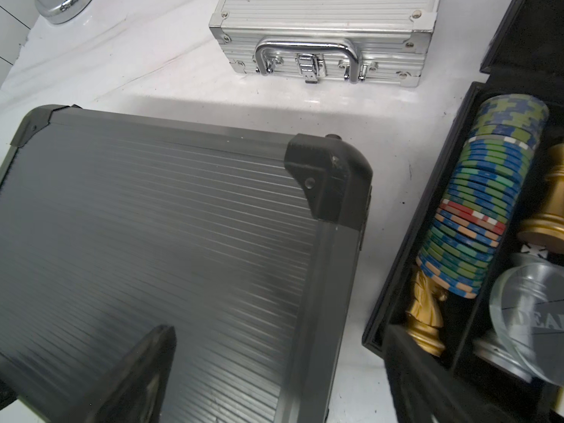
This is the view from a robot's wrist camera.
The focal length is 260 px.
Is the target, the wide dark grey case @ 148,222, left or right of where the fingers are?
left

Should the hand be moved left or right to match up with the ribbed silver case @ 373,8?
right

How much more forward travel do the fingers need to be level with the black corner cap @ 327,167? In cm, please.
7.2 cm

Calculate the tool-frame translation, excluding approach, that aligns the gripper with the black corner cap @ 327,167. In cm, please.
2.5 cm right, 3.7 cm up

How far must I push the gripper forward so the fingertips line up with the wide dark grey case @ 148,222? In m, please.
0.086 m

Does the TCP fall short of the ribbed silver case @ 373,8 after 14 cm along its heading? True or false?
true

